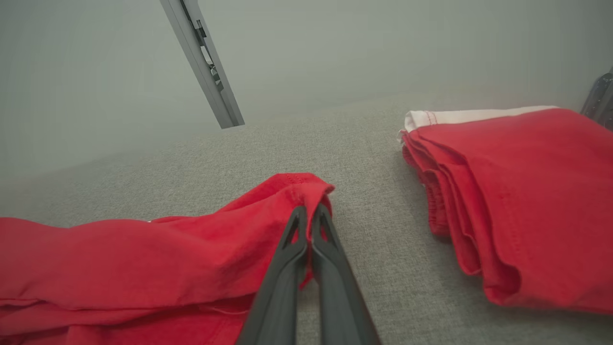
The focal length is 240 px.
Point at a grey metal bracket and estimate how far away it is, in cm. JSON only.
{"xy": [184, 13], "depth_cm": 50.7}
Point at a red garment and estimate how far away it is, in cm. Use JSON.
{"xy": [516, 170], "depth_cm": 12.6}
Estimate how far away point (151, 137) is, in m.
0.705
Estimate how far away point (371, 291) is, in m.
0.136
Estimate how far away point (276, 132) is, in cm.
32.3
